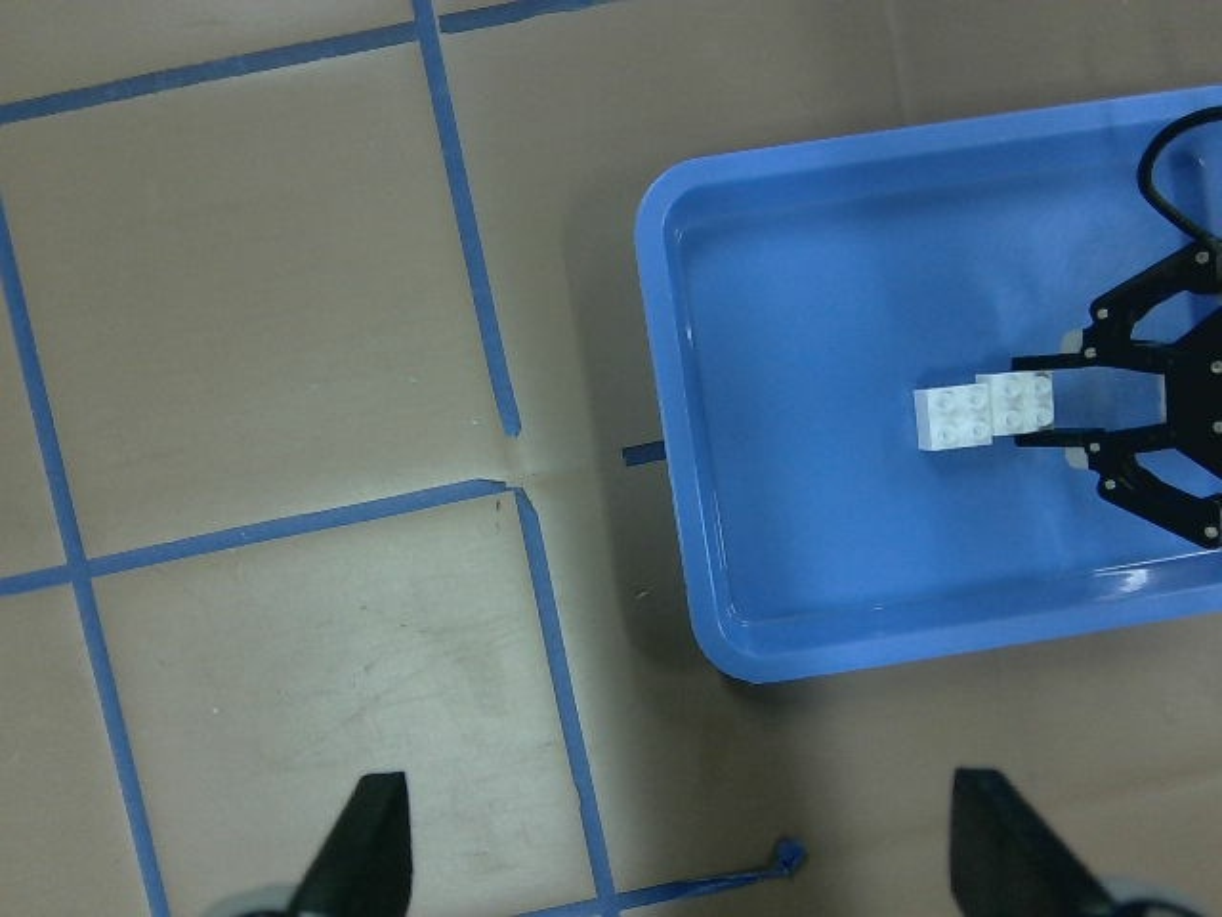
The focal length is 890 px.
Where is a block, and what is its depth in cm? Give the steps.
Position in the image: (951, 415)
Opposite edges: (918, 421), (990, 413)
Size in pixels = sqrt((990 - 918)^2 + (421 - 413)^2) = 72 px
Physical size: about 3.6 cm
Depth = focal length * physical size / size in pixels = 890 * 3.6 / 72 = 44.5 cm
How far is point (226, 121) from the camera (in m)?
0.46
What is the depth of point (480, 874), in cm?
48.5
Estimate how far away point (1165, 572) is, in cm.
47.3
